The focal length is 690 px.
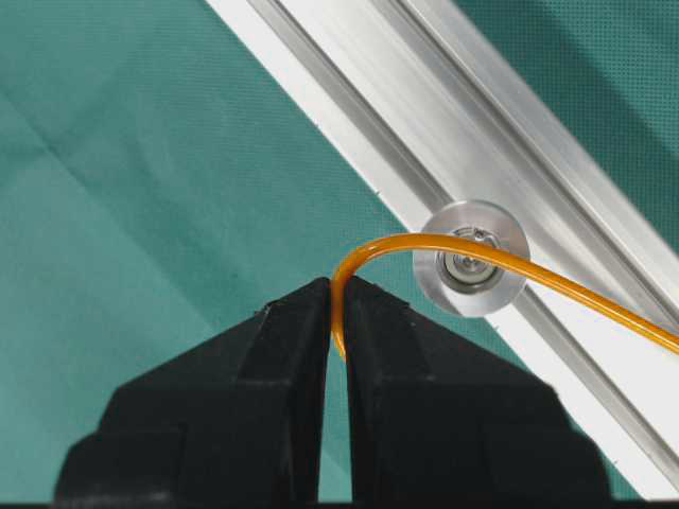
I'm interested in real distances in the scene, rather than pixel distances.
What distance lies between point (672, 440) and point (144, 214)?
202 millimetres

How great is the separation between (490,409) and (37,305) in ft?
0.84

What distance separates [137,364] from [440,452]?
23.8cm

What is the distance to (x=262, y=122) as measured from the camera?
251mm

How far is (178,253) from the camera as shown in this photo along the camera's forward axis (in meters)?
0.27

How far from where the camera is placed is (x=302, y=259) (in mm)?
262

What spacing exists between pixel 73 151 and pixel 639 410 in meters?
0.22

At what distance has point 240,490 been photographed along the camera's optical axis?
6.6cm

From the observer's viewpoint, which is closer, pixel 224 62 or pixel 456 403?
pixel 456 403

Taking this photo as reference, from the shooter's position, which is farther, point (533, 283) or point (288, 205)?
point (288, 205)

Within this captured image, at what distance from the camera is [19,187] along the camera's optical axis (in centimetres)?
27.6

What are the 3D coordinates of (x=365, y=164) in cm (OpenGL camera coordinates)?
(1.0, 3.2, -21.9)

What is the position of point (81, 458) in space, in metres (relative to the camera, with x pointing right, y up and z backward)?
(-0.025, -0.019, -0.069)

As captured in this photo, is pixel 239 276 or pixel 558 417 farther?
pixel 239 276

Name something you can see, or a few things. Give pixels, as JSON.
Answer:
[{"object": "rubber band", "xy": [366, 252]}]

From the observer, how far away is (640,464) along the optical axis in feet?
0.72

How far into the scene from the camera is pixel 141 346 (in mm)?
286

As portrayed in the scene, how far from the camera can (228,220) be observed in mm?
264
